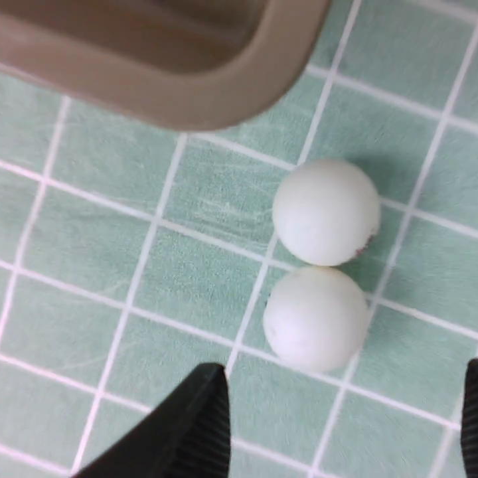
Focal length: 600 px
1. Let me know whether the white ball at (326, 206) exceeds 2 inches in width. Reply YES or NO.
NO.
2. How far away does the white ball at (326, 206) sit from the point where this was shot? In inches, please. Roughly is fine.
9 inches.
